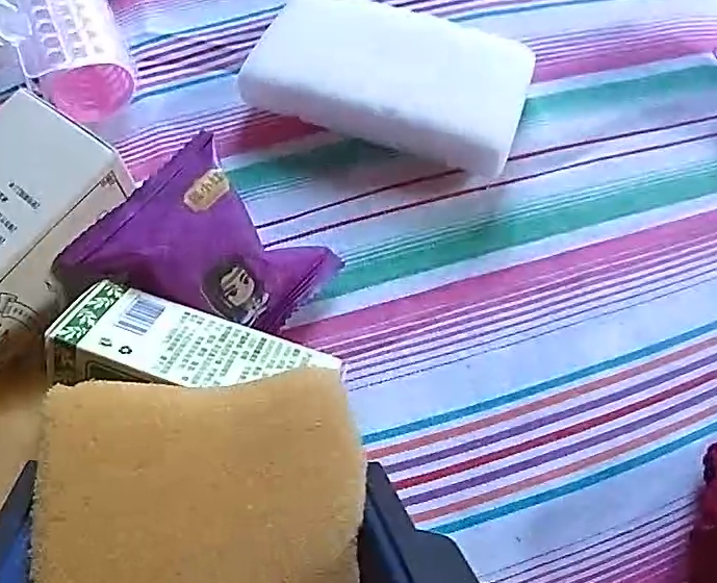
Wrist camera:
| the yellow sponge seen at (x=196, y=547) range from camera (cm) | 9.3 |
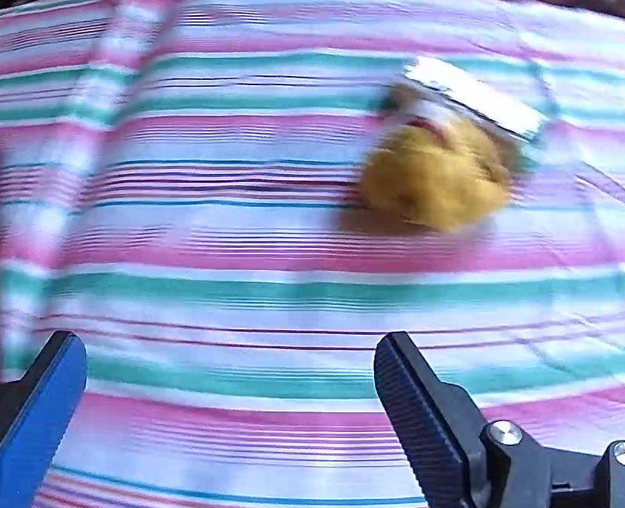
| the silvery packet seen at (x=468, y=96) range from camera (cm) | 27.6 |
